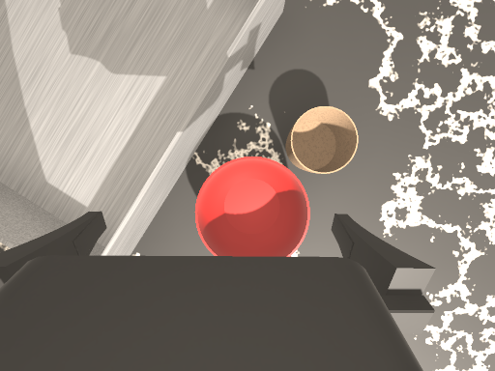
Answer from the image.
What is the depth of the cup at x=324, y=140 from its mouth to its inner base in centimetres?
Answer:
4
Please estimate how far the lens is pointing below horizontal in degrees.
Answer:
87
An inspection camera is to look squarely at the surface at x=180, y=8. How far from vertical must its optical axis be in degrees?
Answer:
0
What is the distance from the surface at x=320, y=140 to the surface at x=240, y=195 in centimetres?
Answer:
9
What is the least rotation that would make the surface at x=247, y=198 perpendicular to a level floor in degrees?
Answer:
90
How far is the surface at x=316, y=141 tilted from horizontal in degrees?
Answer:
0
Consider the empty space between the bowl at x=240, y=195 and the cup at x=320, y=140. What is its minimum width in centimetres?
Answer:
1
